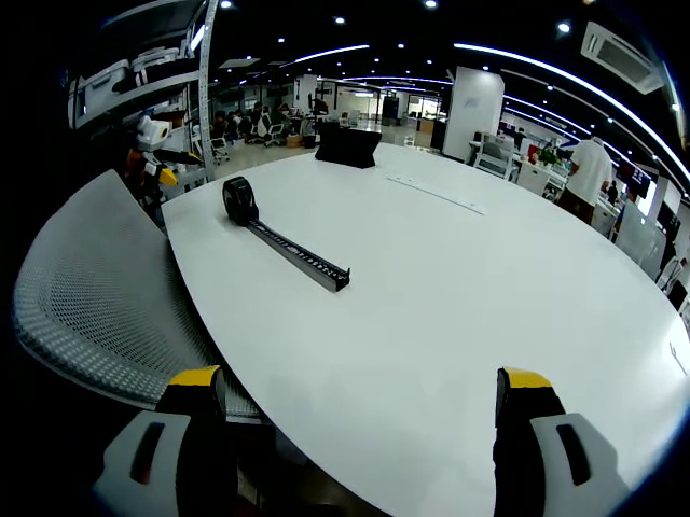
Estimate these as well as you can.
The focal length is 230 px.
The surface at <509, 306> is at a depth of 27.3 centimetres.
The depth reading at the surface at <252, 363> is 19.8 centimetres.
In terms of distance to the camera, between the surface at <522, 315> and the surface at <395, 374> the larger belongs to the surface at <522, 315>.
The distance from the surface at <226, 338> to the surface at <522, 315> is 38.6 centimetres.
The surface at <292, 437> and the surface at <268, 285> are 19.1 centimetres apart.
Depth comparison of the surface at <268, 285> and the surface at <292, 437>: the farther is the surface at <268, 285>.
